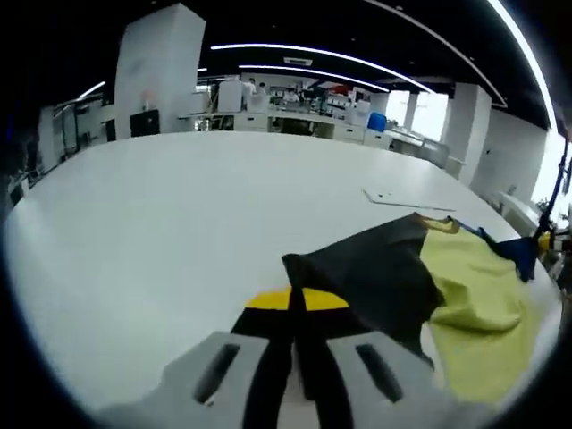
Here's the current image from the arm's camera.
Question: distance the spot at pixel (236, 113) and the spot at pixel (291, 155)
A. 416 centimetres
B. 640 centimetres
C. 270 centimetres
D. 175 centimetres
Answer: D

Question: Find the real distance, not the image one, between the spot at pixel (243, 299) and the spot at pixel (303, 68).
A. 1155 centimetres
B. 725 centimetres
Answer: B

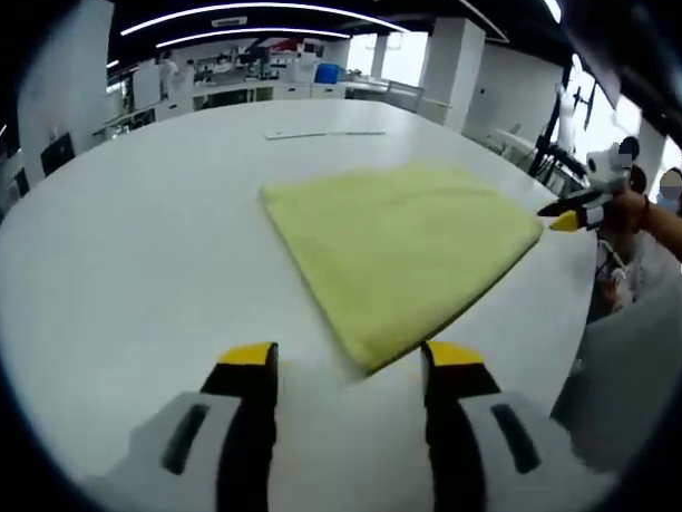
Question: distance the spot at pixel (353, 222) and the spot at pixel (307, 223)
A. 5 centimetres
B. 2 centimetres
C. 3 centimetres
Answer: A

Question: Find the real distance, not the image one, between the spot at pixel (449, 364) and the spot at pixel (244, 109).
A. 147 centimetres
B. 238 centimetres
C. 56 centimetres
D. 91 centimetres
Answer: D

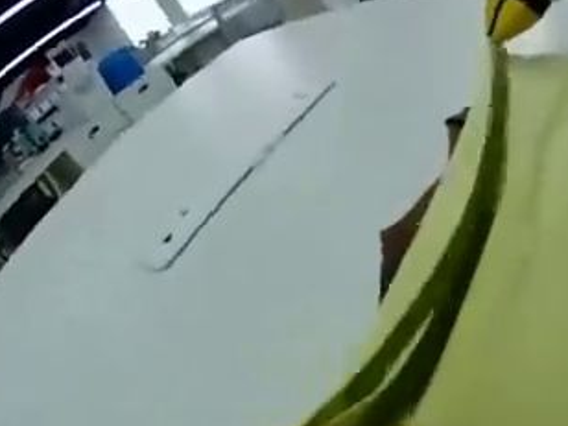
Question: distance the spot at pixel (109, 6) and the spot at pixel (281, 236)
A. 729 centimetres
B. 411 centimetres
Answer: A

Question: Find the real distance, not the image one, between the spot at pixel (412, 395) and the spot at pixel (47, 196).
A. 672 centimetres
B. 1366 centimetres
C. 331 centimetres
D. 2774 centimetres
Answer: C

